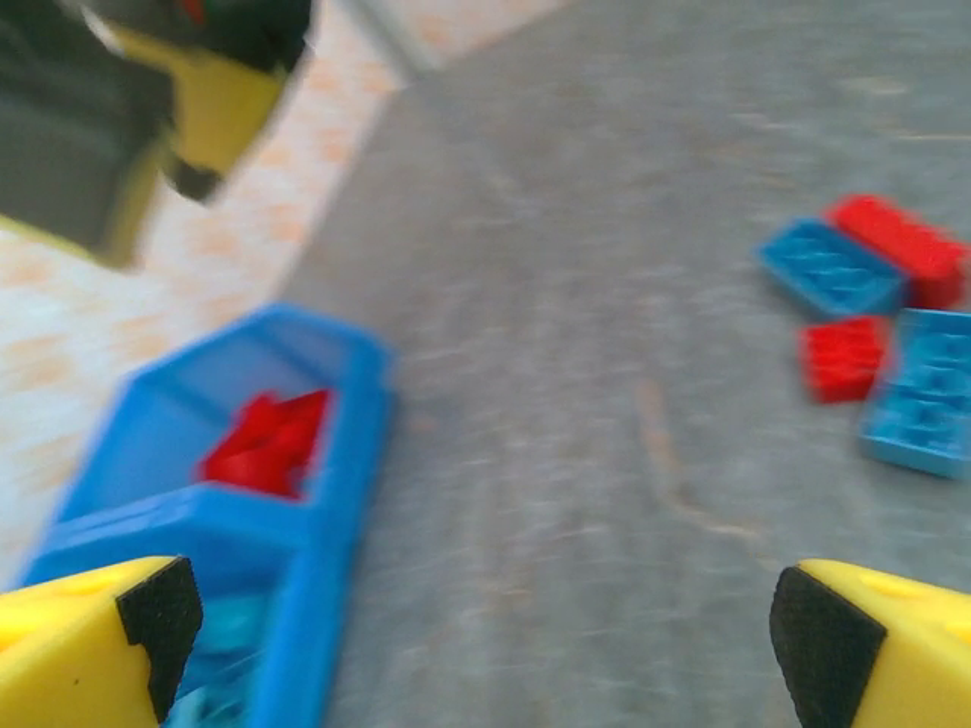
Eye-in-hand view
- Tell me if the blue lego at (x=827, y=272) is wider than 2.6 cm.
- Yes.
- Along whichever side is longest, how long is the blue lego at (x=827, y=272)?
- 7.0 cm.
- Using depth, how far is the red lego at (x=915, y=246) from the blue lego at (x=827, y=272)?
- 3.5 cm.
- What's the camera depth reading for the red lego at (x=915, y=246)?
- 26.0 cm.
